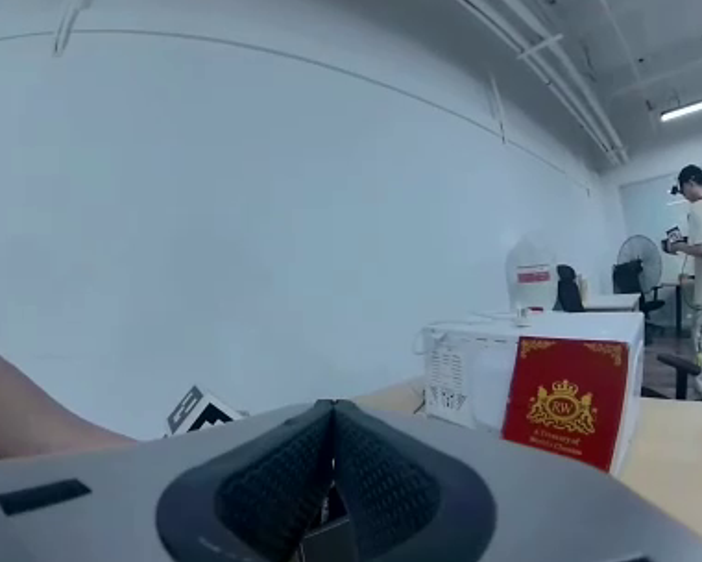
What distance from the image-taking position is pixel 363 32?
121.6 cm

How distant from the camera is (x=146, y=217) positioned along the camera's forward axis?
0.712m

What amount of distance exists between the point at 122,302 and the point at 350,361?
81.3cm

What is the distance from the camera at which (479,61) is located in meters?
1.854

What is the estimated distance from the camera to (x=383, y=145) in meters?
1.214

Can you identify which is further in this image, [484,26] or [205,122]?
[484,26]

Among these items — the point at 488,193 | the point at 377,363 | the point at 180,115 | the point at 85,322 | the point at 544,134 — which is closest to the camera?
the point at 85,322

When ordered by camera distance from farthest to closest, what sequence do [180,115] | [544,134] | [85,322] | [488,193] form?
[544,134] → [488,193] → [180,115] → [85,322]

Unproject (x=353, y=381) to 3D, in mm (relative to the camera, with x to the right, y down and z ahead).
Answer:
(13, 399, 1077)

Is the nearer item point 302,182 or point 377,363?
point 302,182

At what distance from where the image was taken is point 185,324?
768mm

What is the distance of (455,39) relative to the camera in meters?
1.711

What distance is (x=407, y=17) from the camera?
144.6cm

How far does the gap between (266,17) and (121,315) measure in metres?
1.372

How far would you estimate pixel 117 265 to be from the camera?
0.665m

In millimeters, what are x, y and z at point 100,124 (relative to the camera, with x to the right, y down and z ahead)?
(-805, -496, 617)

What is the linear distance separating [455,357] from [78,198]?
1.135m

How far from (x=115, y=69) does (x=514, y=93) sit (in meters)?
3.014

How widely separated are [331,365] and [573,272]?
7.710ft

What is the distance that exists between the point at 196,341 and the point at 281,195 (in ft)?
1.886

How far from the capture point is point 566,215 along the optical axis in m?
2.506

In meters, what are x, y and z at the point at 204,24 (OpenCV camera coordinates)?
(-0.585, -1.039, 0.777)

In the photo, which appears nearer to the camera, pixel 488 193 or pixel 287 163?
pixel 287 163
